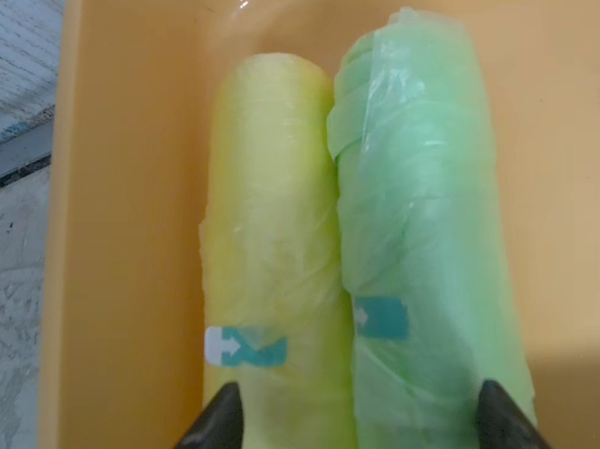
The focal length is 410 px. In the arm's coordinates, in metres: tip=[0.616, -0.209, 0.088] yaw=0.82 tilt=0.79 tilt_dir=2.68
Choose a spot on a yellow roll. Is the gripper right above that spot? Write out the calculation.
Yellow roll: pixel (277, 301)
Where the gripper would land: (361, 397)
Gap right in the image ≈ -0.019 m
Gap up in the image ≈ 0.020 m
Image right, in the arm's axes = (cos(yaw), sin(yaw)) = (cos(0.82), sin(0.82)) = (0.682, 0.731)
Image up, in the arm's axes = (-sin(yaw), cos(yaw)) = (-0.731, 0.682)
Move = gap right × image right + gap up × image up = -0.019 × (0.682, 0.731) + 0.020 × (-0.731, 0.682) = (-0.028, 0.000) m
New position = tip + move = (0.616, -0.209) + (-0.028, 0.000) = (0.588, -0.209) m
Length of the move = √((-0.028)² + 0.000²) = 0.028 m
Lined up (within 0.02 m)? 0.028 ≥ 0.02, so no
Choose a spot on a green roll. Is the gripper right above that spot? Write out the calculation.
Green roll: pixel (410, 130)
Where the gripper would land: (361, 397)
Gap right in the image ≈ 0.015 m
Gap up in the image ≈ 0.057 m
Image right, in the arm's axes = (cos(yaw), sin(yaw)) = (cos(0.82), sin(0.82)) = (0.682, 0.731)
Image up, in the arm's axes = (-sin(yaw), cos(yaw)) = (-0.731, 0.682)
Move = gap right × image right + gap up × image up = 0.015 × (0.682, 0.731) + 0.057 × (-0.731, 0.682) = (-0.031, 0.050) m
New position = tip + move = (0.616, -0.209) + (-0.031, 0.050) = (0.585, -0.159) m
Length of the move = √((-0.031)² + 0.050²) = 0.059 m
Lined up (within 0.02 m)? 0.059 ≥ 0.02, so no
